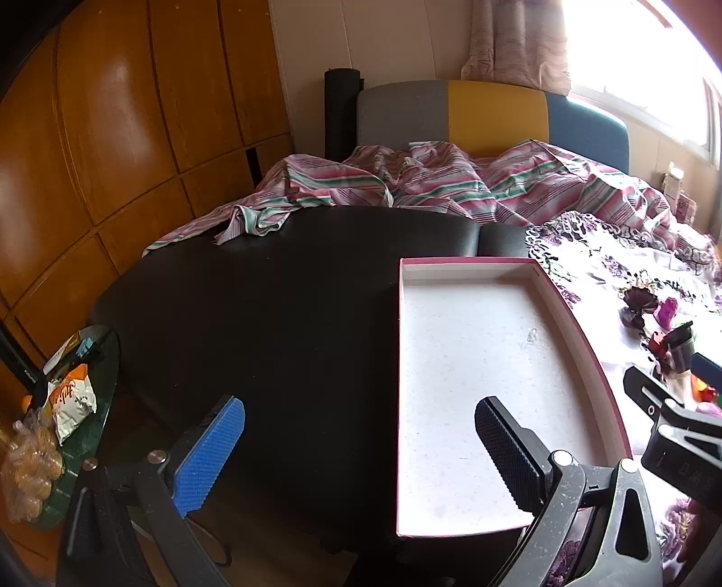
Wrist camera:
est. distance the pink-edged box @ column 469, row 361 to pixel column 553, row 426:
0.101 m
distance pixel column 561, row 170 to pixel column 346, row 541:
0.886 m
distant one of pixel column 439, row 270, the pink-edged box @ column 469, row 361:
Pixel column 439, row 270
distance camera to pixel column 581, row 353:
0.206 m
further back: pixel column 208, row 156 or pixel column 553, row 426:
Pixel column 208, row 156
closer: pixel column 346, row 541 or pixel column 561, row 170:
Pixel column 346, row 541
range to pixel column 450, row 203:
0.565 m
